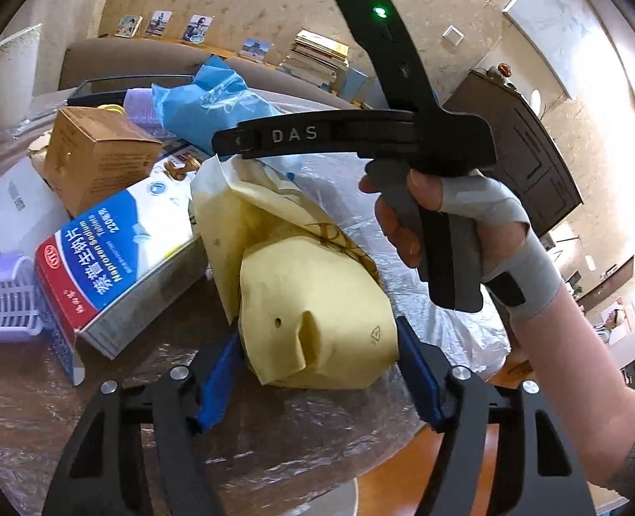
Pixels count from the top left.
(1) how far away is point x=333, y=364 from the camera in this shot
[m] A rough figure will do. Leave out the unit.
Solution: 0.09
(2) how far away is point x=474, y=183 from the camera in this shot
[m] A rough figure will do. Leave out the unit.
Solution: 0.10
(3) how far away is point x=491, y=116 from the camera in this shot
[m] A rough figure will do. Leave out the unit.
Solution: 0.74
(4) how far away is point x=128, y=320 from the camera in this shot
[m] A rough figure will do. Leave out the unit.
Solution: 0.09
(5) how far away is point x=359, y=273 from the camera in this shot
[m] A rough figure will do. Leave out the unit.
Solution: 0.11
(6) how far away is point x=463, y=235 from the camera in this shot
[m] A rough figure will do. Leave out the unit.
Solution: 0.13
